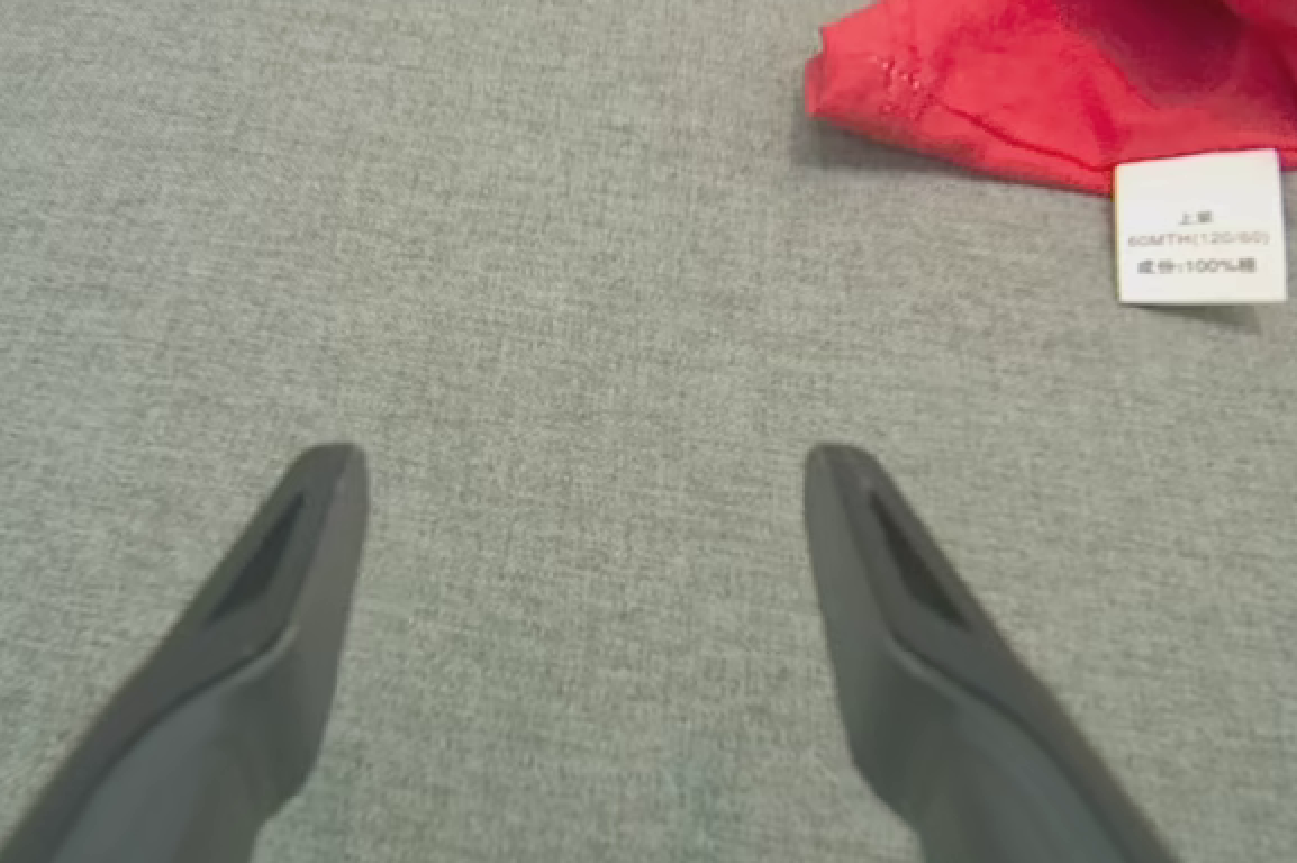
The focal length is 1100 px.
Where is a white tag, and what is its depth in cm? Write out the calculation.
Position in the image: (1196, 203)
Endpoints: (1116, 236), (1282, 225)
Span in pixels = √((1282 - 1116)² + (236 - 225)²) = 166 px
Actual span ≈ 2.7 cm
Distance = focal length × actual span / span in pixels = 1100 × 2.7 / 166 = 17.9 cm
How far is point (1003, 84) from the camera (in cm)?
19.1
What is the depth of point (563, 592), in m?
0.146
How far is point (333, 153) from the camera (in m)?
0.186
